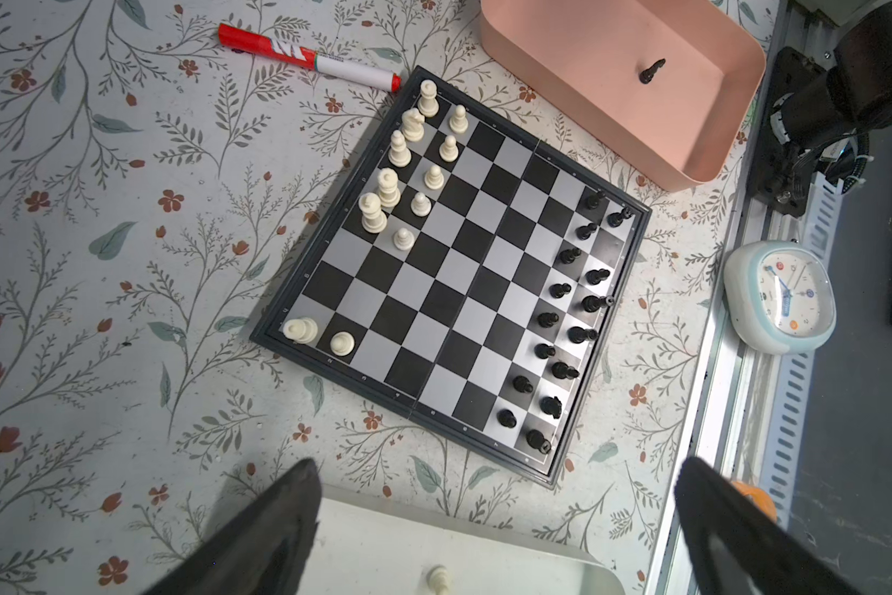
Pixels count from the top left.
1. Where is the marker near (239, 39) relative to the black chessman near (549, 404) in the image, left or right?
left
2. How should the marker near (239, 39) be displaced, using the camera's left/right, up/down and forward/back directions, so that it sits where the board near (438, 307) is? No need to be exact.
0.16 meters right, 0.20 meters down, 0.01 meters back
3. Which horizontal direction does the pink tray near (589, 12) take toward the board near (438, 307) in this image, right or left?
left
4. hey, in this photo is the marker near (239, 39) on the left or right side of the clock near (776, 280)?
left
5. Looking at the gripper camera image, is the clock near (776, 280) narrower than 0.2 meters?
yes
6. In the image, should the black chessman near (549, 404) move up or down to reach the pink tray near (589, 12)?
up
